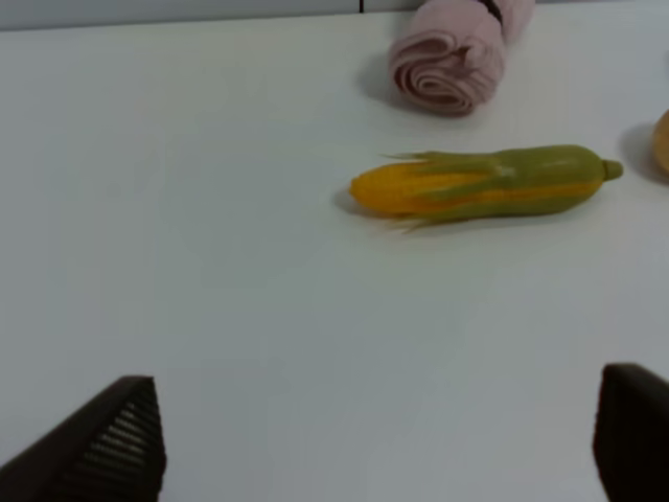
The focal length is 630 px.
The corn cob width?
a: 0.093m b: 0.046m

b: 0.046m

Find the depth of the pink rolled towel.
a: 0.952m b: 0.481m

b: 0.481m

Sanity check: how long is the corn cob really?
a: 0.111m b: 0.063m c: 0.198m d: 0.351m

c: 0.198m

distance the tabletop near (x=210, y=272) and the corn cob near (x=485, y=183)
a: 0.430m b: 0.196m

b: 0.196m

